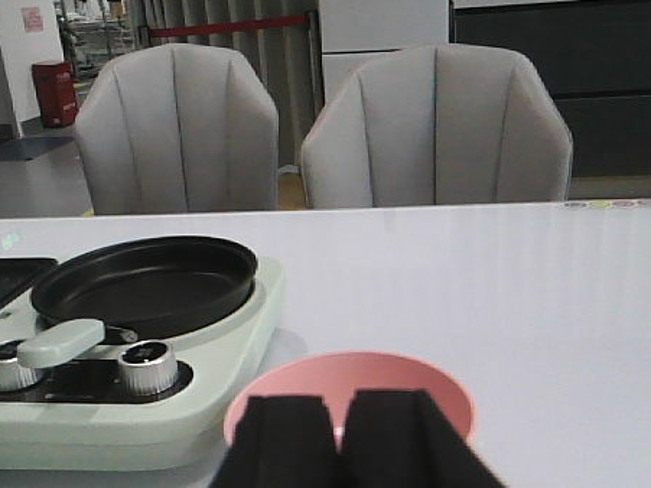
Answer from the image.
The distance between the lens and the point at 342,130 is 132 cm.
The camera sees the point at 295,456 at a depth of 9 cm.
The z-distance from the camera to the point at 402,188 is 136 cm.
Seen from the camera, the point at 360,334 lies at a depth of 59 cm.
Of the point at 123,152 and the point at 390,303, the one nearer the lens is the point at 390,303.
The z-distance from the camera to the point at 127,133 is 177 cm.
